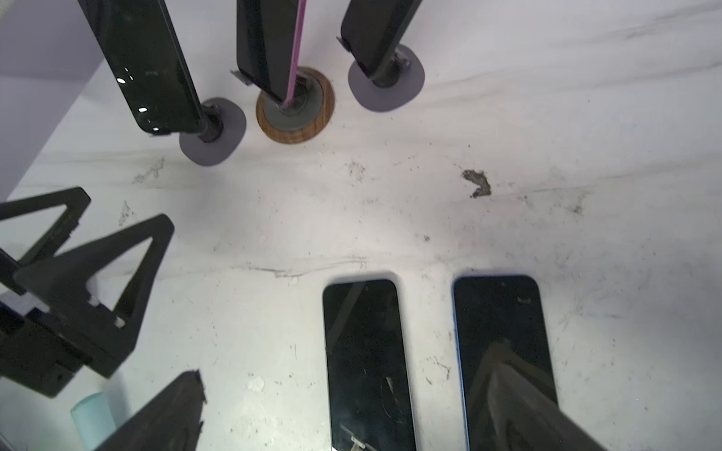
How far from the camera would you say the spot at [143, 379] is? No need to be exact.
297 millimetres

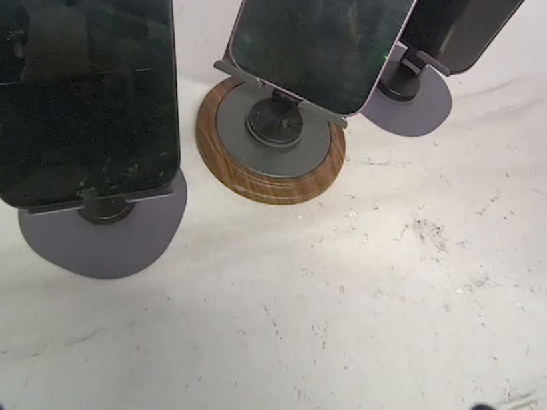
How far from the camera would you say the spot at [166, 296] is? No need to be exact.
221 millimetres

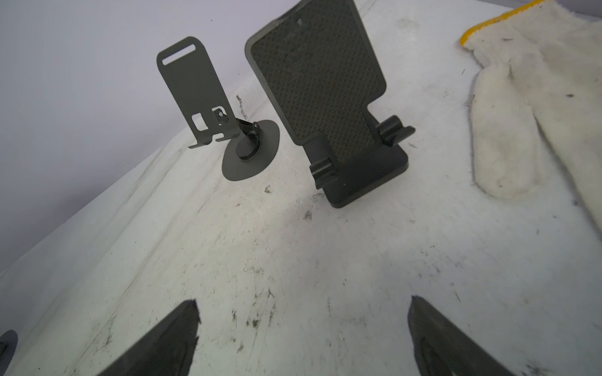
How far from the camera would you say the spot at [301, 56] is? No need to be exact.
132 millimetres

